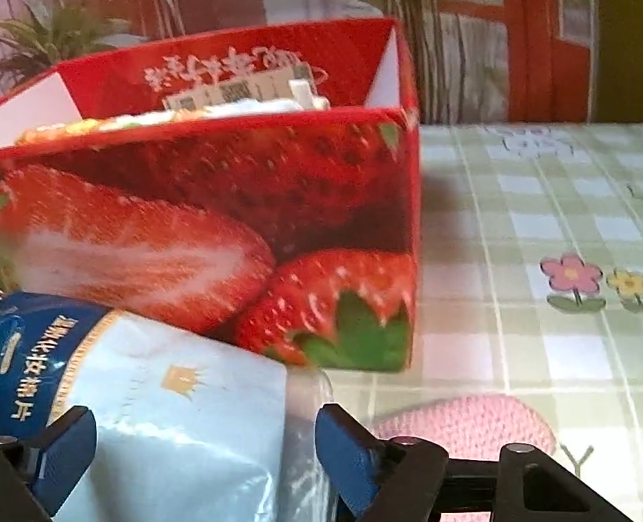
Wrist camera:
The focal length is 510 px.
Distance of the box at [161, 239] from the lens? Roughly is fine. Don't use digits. Nine inches.
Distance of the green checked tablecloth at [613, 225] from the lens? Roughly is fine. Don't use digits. Thirteen inches.
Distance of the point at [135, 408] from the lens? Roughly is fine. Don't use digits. Six inches.
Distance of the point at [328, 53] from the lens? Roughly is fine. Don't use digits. Fifteen inches.
